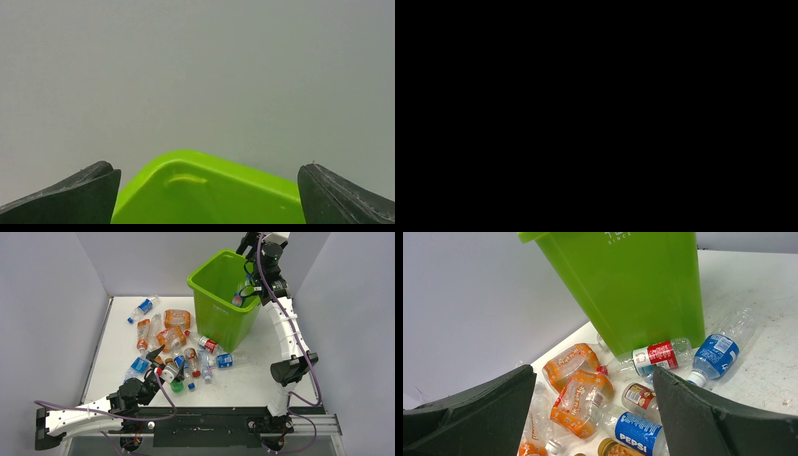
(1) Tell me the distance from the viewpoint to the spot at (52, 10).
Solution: 35.2 centimetres
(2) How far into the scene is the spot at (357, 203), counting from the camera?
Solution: 9.1 centimetres
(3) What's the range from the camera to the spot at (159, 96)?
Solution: 40.9 centimetres
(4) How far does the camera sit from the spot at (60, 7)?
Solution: 34.9 centimetres
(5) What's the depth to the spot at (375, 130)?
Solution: 43.9 centimetres
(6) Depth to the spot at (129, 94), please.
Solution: 40.7 centimetres
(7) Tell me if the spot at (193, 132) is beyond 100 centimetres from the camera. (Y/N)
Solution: N
